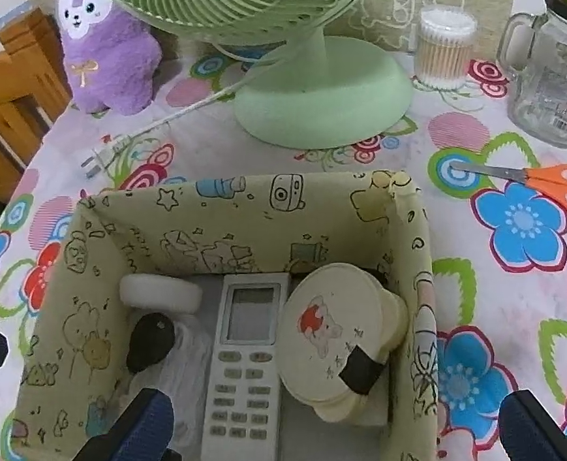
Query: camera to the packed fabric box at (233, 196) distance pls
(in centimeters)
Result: 20.5
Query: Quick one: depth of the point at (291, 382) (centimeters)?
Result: 19.7
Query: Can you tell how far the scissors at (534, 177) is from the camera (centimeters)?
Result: 29.0
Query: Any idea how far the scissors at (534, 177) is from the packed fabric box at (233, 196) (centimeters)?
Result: 25.1
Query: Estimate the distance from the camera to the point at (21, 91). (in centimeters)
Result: 49.4
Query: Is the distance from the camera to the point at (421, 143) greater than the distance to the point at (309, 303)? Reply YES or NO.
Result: YES
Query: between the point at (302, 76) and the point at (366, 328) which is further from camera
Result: point at (302, 76)
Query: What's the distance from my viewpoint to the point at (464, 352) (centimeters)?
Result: 22.5
